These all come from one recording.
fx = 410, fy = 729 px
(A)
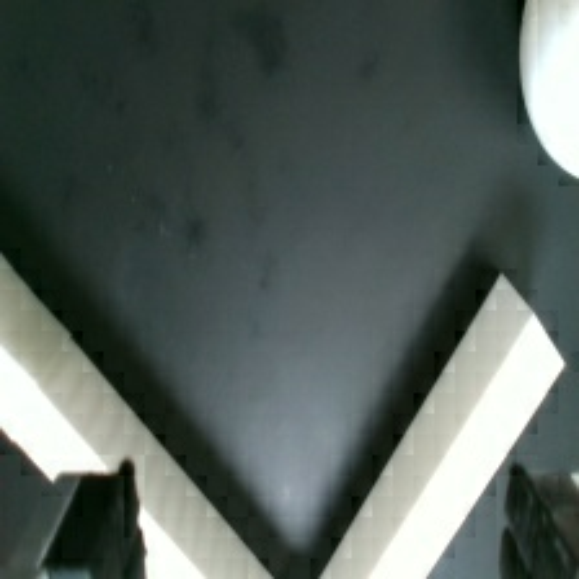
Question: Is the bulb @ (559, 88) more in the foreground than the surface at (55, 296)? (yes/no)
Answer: Yes.

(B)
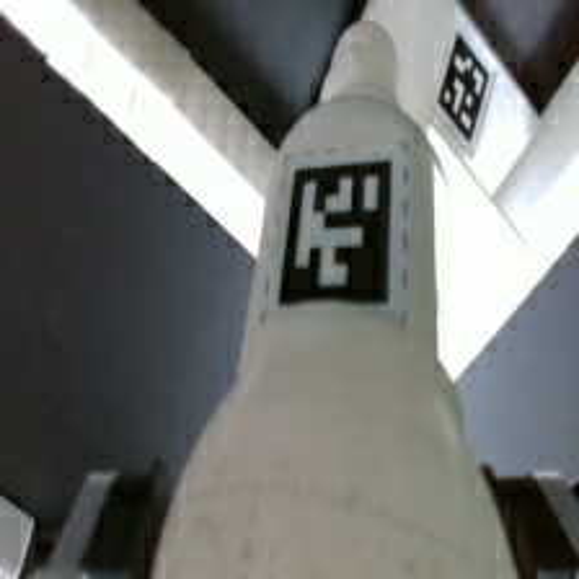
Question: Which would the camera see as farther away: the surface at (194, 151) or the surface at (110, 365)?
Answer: surface at (110, 365)

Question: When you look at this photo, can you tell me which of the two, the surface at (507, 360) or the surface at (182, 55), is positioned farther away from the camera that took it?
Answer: surface at (507, 360)

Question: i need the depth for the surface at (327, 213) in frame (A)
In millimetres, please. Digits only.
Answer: 194

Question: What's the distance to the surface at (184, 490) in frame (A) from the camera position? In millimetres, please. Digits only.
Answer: 211

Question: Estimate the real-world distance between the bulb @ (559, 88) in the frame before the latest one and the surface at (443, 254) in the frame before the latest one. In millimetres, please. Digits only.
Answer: 67

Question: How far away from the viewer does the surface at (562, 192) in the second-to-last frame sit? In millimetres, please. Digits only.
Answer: 192

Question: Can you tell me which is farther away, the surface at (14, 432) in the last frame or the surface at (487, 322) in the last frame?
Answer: surface at (14, 432) in the last frame

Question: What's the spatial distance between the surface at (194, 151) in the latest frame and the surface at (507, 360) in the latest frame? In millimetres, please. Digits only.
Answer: 208

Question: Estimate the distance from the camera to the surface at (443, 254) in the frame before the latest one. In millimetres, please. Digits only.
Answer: 198

